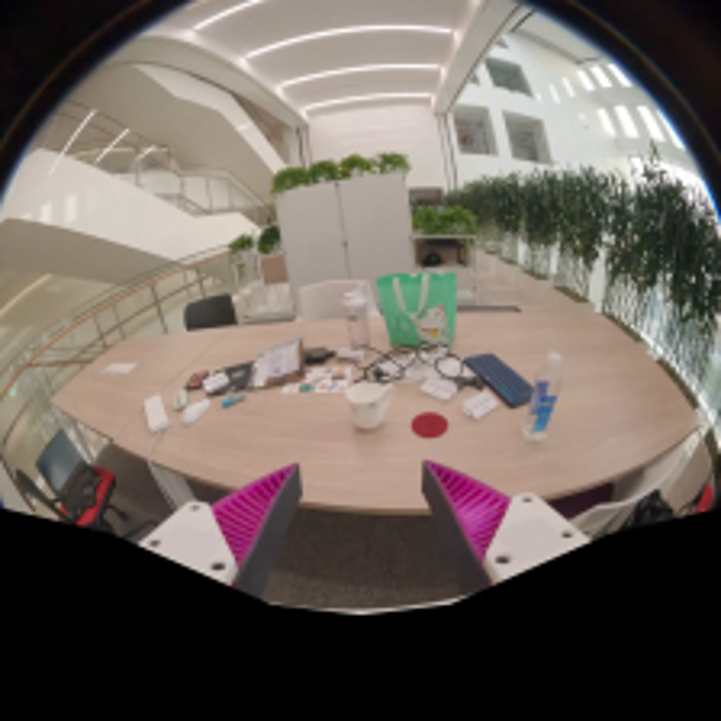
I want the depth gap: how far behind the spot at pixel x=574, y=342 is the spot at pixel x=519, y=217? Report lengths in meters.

2.39 metres.

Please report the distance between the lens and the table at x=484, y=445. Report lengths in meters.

0.57 metres.

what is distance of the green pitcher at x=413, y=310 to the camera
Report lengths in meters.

0.96 metres.

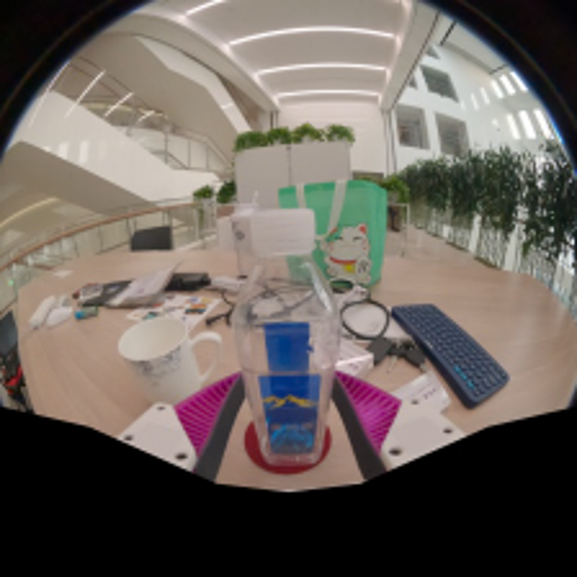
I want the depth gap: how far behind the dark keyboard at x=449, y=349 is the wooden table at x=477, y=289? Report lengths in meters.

0.24 metres.

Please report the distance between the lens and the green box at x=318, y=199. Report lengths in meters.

0.50 metres.

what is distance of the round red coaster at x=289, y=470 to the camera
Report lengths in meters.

0.16 metres.

